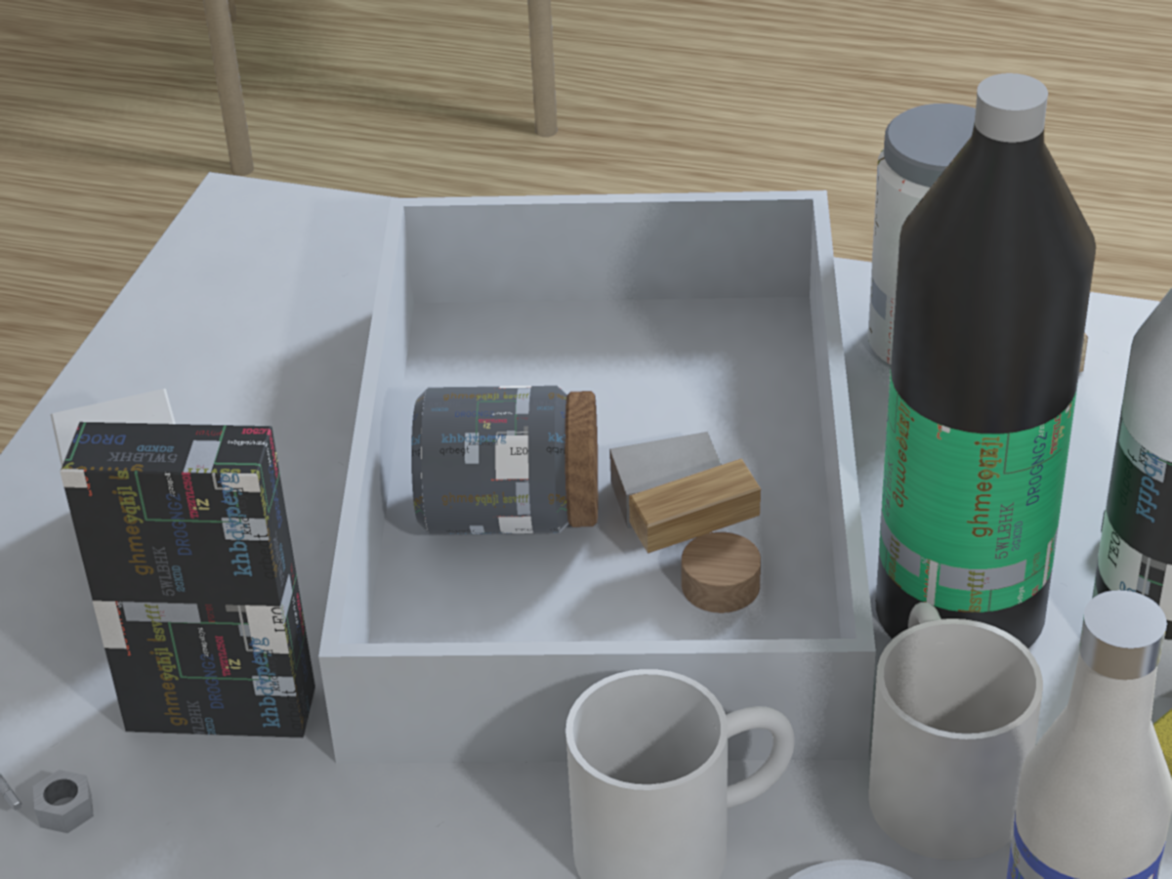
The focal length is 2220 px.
Operator: Let me know the depth of the nut at (58, 791). Tell me briefly.
Robot: Approximately 1077 millimeters.
Operator: farther from camera: the bottle at (983, 376) than the jar at (504, 460)?
Robot: nope
Operator: How far does the camera sit from the block at (694, 505)? Tell me briefly.
Robot: Roughly 1157 millimeters.
Operator: Depth difference? point (663, 160) vs. point (323, 634). Tell me briefly.
Robot: I'd say 1671 millimeters.
